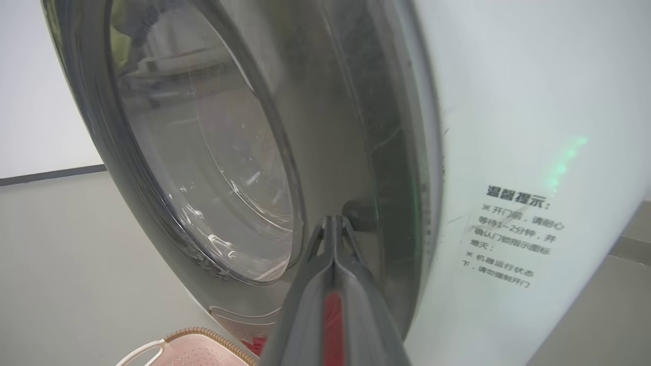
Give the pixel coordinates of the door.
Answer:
(239, 157)

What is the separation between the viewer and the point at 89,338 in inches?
20.23

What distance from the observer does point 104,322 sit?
532 mm

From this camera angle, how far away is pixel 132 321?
1.736 feet

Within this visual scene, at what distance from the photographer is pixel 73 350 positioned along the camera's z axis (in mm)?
490

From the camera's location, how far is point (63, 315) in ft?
1.778
